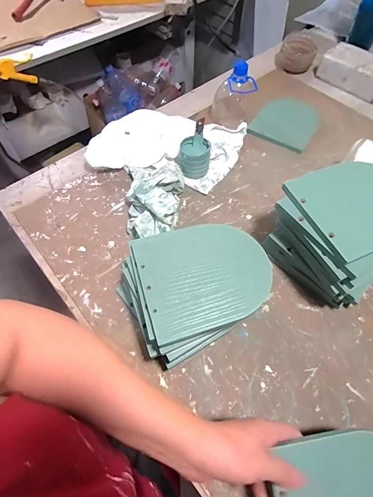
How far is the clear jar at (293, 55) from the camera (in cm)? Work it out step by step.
Edges: (307, 34), (286, 72)
Real size ≈ 12.8 cm
Size in pixels = sqrt((307 - 286)^2 + (72 - 34)^2) = 43 px
Focal length ≈ 280 px
Distance from the camera = focal length * real size / size in pixels = 280 * 12.8 / 43 = 83.3 cm
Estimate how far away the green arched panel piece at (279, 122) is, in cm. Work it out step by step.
Edges: (259, 111), (314, 133)
Real size ≈ 14.5 cm
Size in pixels = sqrt((314 - 259)^2 + (133 - 111)^2) = 59 px
Distance from the camera = focal length * real size / size in pixels = 280 * 14.5 / 59 = 68.8 cm
